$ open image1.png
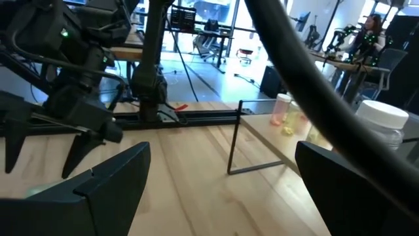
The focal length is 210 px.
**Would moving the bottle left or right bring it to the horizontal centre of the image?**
left

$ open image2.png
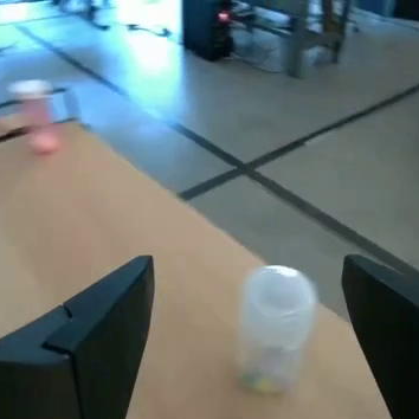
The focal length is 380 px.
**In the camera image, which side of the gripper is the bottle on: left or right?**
right

